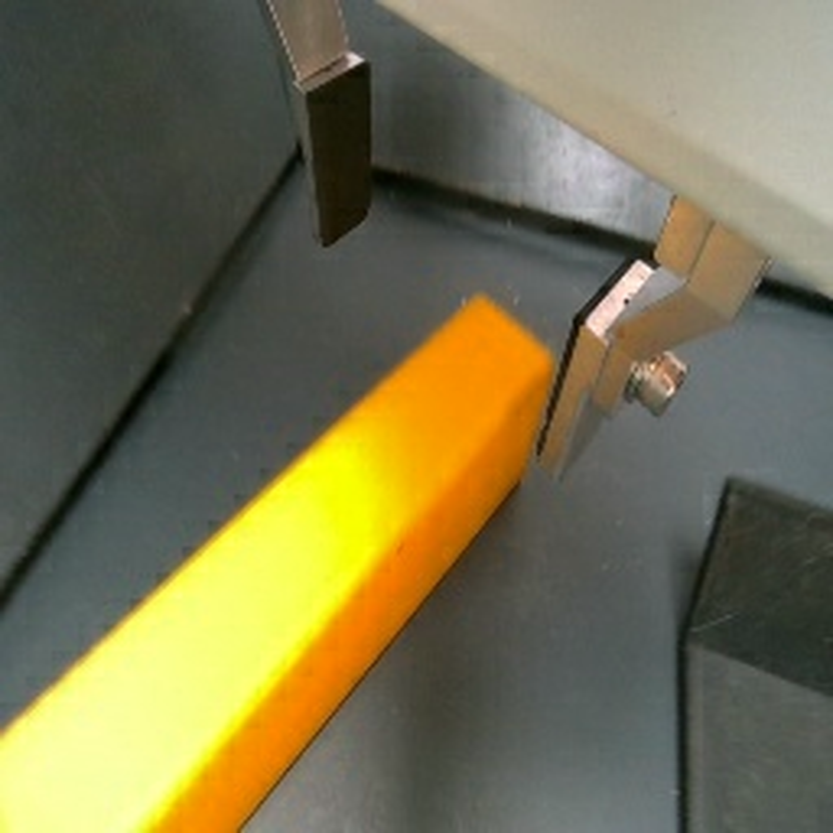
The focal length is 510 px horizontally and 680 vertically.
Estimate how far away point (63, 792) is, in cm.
9.6
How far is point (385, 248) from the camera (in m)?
0.25
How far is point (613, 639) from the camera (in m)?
0.16
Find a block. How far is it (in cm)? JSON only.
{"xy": [193, 710], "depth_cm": 10.4}
